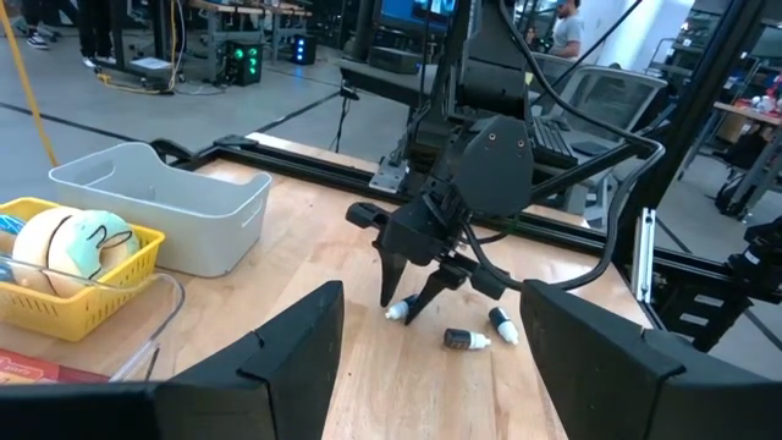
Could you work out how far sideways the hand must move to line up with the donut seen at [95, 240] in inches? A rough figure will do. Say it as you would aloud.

Left: ten inches

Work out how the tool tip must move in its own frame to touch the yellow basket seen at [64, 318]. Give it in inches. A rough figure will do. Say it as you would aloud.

Left: eleven inches, down: five inches, forward: seven inches

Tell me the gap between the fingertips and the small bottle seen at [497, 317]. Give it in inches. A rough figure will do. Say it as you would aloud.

Fifteen inches

